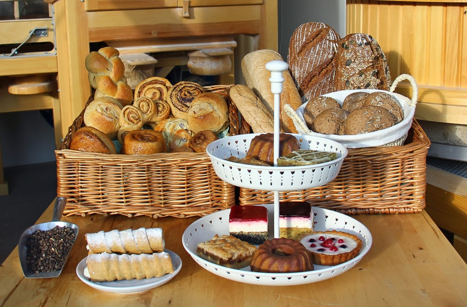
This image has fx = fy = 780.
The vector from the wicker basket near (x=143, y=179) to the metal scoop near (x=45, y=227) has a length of 0.20 m.
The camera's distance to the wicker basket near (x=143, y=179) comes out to 1.48 m.
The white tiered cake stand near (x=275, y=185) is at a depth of 1.18 m.
